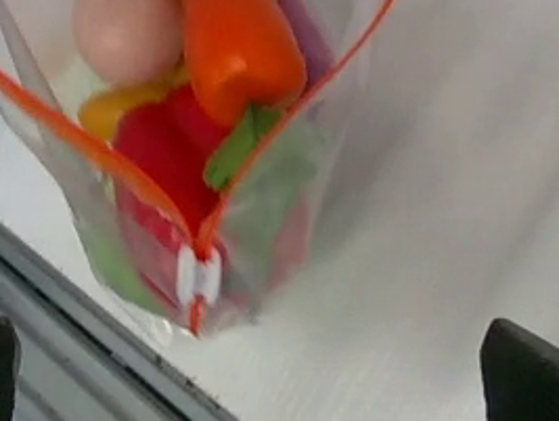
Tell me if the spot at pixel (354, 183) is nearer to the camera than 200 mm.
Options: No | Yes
No
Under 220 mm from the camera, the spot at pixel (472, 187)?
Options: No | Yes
No
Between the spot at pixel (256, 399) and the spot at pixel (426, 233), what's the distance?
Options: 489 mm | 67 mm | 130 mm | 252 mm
130 mm
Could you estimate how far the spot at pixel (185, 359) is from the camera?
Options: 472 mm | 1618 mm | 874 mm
472 mm
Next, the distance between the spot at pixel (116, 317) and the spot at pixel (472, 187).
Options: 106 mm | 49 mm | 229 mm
229 mm
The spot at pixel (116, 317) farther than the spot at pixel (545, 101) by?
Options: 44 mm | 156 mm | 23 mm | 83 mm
83 mm
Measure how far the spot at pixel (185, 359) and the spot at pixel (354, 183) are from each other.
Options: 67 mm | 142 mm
142 mm
